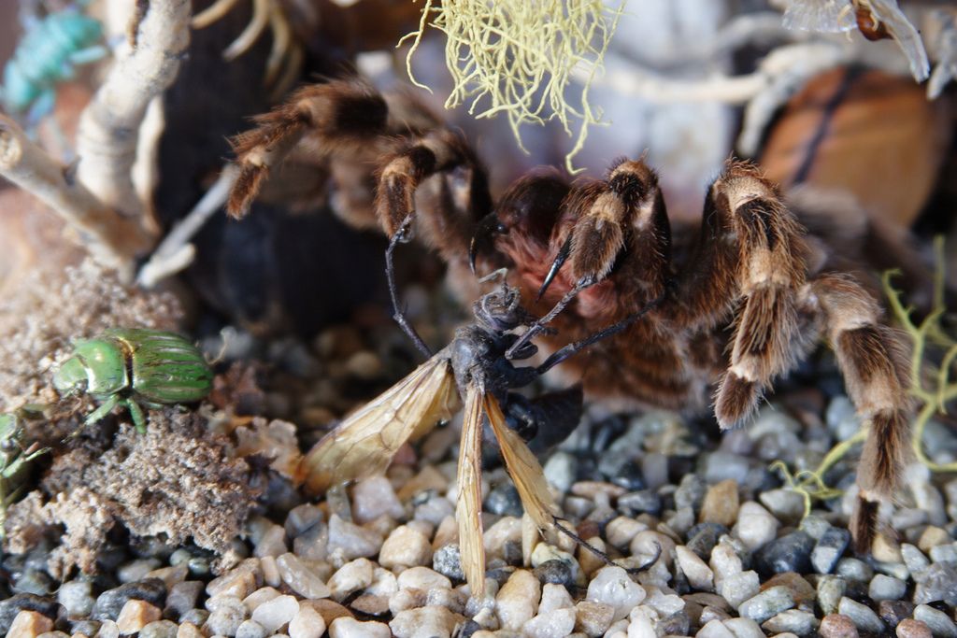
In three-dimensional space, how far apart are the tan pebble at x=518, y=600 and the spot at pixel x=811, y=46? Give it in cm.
14.1 cm

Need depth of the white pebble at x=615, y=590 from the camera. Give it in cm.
19.2 cm

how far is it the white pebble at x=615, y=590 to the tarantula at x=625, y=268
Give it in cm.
5.0 cm

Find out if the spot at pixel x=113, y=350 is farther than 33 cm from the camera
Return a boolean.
False

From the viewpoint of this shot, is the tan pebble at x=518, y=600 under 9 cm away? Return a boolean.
False

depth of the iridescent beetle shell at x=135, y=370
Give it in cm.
19.9 cm

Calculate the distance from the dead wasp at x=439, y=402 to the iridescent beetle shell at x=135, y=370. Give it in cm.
4.6 cm

